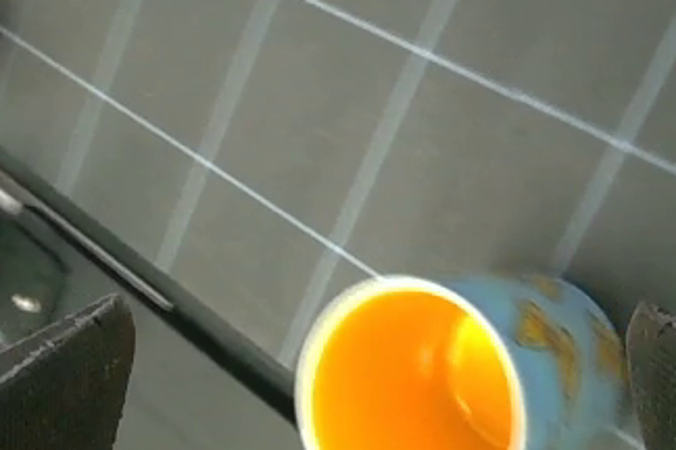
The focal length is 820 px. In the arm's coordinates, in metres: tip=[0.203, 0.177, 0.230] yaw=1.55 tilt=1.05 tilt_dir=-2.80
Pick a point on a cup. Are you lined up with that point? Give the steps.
Cup: at (447, 394)
Going straight down, the gripper lands at: (664, 289)
Offset right in the image ≈ -0.091 m
Offset up in the image ≈ -0.048 m
Image right, in the arm's axes = (cos(yaw), sin(yaw)) = (cos(1.55), sin(1.55)) = (0.021, 1.000)
Image up, in the arm's axes = (-sin(yaw), cos(yaw)) = (-1.000, 0.021)
Move = offset right × image right + offset up × image up = -0.091 × (0.021, 1.000) + (-0.048) × (-1.000, 0.021) = (0.046, -0.092) m
Goal = tip + move = (0.203, 0.177) + (0.046, -0.092) = (0.249, 0.085) m
Length of the move = √(0.046² + (-0.092)²) = 0.103 m
Lined up (within 0.02 m)? 0.103 ≥ 0.02, so no
